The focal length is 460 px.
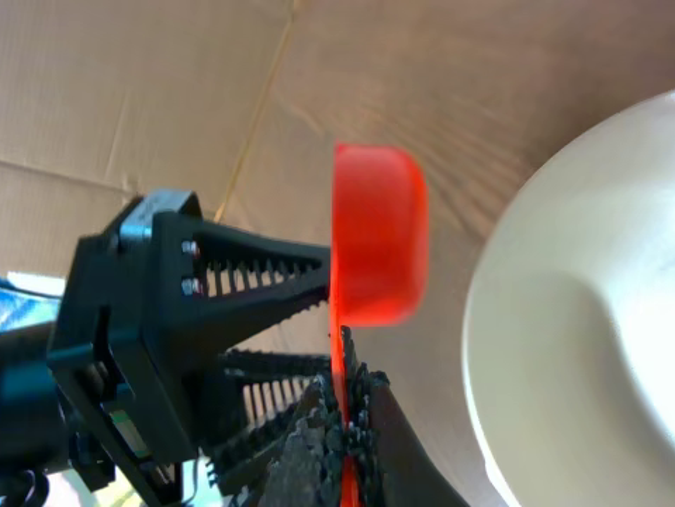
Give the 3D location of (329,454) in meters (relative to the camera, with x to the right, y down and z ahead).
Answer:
(-0.001, 0.030, 0.069)

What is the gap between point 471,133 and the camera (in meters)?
0.364

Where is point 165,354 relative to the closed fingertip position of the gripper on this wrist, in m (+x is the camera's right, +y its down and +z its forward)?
(-0.048, -0.006, 0.034)

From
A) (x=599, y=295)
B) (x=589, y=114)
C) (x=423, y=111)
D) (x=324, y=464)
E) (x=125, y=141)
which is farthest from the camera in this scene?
(x=125, y=141)

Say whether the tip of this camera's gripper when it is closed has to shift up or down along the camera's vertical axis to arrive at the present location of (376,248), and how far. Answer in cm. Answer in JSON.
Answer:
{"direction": "up", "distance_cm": 3.6}

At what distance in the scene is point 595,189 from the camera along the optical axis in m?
0.191

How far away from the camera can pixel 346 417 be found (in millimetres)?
82

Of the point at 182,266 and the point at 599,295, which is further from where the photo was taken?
the point at 599,295

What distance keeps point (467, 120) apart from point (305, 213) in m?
0.267

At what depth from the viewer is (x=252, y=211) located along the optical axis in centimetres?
75.5

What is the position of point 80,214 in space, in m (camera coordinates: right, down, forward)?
(-0.455, -0.069, 0.801)

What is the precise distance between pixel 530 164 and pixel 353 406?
0.277 m

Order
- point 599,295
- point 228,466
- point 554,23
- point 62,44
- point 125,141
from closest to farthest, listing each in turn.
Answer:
point 228,466 < point 599,295 < point 554,23 < point 62,44 < point 125,141

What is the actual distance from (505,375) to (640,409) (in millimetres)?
58

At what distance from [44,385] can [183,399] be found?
0.150ft

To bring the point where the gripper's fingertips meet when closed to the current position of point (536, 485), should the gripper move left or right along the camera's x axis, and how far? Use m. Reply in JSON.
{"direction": "right", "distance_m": 0.077}

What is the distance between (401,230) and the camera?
109mm

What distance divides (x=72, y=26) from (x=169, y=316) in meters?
0.737

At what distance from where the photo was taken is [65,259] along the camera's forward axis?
0.828 m

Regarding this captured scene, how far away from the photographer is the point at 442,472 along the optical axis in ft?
1.076

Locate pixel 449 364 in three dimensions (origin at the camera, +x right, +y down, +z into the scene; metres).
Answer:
(0.083, 0.082, 0.340)

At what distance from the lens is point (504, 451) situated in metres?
0.183

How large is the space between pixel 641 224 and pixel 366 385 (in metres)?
0.177

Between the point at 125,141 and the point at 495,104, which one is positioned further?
the point at 125,141

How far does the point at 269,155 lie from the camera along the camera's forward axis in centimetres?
73.4

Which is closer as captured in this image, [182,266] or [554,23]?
[182,266]

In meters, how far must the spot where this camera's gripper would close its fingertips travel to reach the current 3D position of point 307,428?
0.019
